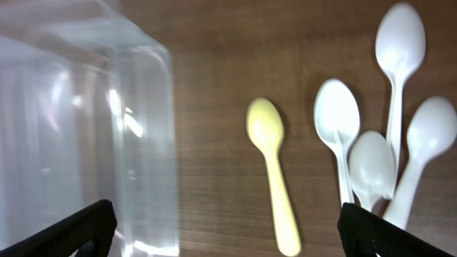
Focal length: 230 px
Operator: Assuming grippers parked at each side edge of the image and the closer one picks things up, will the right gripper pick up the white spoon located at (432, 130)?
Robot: Yes.
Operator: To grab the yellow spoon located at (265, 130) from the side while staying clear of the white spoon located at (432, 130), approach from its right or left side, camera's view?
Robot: Left.
